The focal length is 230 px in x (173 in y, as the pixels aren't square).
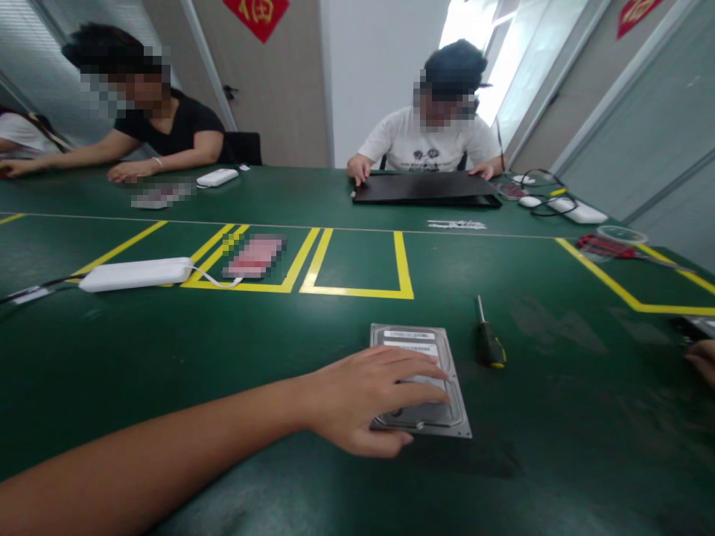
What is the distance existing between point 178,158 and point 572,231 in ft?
4.433

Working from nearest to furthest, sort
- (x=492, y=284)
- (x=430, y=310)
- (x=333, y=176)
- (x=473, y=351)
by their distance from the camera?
(x=473, y=351), (x=430, y=310), (x=492, y=284), (x=333, y=176)

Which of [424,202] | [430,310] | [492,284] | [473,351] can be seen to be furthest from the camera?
[424,202]

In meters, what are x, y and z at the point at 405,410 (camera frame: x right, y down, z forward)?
(0.049, 0.192, 0.234)

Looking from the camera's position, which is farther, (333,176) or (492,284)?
(333,176)

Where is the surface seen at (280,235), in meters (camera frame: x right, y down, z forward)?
(-0.189, -0.106, 0.571)

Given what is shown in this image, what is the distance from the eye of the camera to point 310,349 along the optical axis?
1.044 ft

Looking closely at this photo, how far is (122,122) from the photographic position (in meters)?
0.983

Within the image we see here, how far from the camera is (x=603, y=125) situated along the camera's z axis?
7.140 feet

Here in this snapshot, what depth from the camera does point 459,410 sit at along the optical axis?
0.233 metres

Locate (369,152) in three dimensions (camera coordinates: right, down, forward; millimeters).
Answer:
(51, -666, 1029)

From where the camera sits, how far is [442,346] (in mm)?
295

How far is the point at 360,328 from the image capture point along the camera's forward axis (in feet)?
1.123

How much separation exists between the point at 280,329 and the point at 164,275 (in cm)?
25.7

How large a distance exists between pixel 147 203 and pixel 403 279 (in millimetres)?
786

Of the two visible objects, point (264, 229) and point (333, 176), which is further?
point (333, 176)

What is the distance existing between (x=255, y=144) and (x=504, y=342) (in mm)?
1676

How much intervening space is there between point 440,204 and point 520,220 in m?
0.223

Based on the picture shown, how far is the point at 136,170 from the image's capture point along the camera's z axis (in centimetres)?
82.4

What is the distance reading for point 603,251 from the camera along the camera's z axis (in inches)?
20.12

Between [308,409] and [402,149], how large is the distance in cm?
119.5

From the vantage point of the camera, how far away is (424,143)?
995mm

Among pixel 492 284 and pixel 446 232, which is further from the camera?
pixel 446 232
